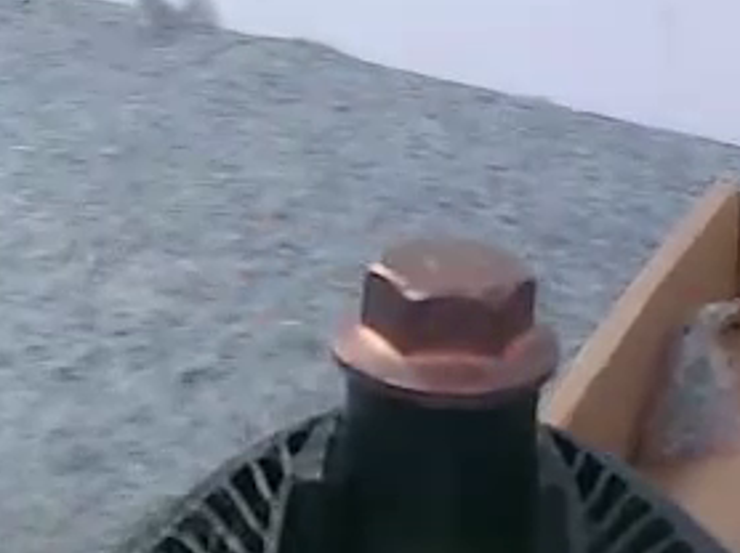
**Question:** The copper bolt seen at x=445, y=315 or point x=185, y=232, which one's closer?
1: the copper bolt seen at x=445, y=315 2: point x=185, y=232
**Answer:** 1

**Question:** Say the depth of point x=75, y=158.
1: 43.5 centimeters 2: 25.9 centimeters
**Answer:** 1

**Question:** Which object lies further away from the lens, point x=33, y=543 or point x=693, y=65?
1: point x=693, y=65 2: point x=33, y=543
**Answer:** 1

